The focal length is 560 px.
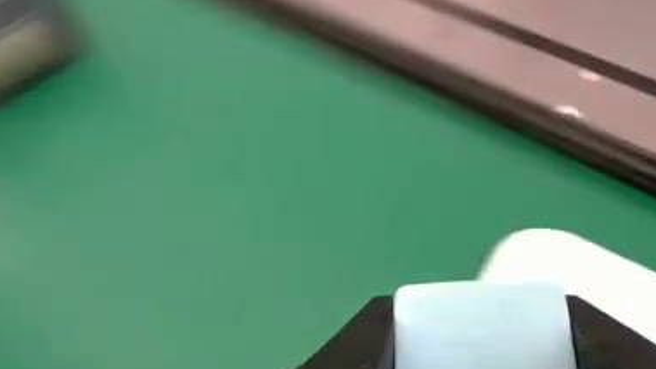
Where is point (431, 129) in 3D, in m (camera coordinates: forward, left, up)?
(0.398, -0.075, 0.040)

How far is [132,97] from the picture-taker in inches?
17.71

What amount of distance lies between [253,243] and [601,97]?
4.386 ft

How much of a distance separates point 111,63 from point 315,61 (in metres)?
0.16

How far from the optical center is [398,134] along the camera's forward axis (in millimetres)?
398

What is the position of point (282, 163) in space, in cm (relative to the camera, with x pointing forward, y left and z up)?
(39.3, 2.9, 1.4)

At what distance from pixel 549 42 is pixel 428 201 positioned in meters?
1.41

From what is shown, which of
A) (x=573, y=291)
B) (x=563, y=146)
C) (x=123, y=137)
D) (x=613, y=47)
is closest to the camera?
(x=573, y=291)

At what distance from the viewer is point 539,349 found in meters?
0.08

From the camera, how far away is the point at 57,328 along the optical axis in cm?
33.6

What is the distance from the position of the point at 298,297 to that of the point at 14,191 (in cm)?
21.2

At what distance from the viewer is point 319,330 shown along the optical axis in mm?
314

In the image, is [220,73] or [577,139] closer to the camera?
[577,139]

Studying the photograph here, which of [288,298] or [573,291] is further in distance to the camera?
[288,298]

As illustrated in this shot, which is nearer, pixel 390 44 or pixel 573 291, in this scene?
pixel 573 291

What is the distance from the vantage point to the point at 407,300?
91 millimetres

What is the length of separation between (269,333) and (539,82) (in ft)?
4.43

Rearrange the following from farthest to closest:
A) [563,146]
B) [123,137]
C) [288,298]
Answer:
[123,137] > [563,146] > [288,298]

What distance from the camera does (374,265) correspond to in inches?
13.19

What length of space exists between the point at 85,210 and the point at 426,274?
225 mm

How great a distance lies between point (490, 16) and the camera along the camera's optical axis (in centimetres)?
166.9

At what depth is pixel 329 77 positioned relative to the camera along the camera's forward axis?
1.452 feet

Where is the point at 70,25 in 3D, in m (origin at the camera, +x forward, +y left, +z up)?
(0.460, 0.190, 0.118)
